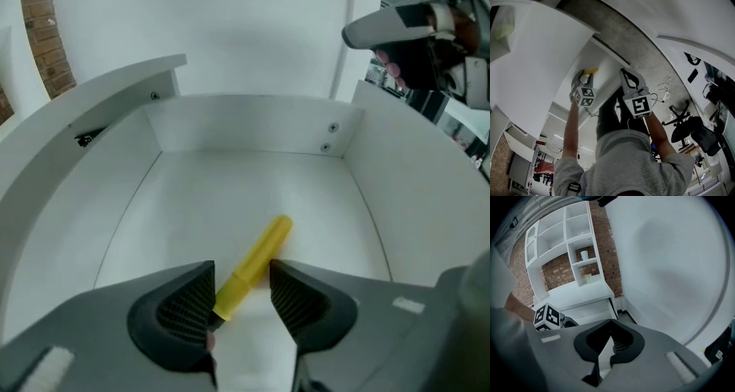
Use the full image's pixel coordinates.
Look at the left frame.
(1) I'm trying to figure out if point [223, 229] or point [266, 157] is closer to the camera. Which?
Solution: point [223, 229]
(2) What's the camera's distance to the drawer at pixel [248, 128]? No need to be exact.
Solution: 19 centimetres
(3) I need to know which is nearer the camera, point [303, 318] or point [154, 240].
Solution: point [303, 318]
